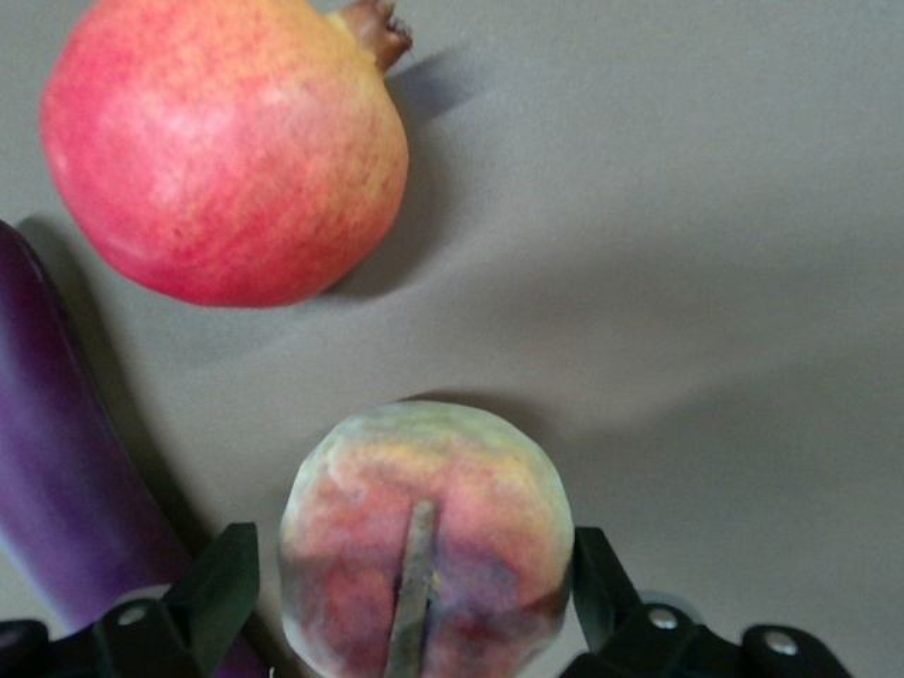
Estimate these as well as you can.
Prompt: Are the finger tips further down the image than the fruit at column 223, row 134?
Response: Yes.

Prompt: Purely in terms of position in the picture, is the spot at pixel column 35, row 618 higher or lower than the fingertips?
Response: Lower.

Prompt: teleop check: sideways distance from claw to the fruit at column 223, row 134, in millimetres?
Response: 32mm to the left.

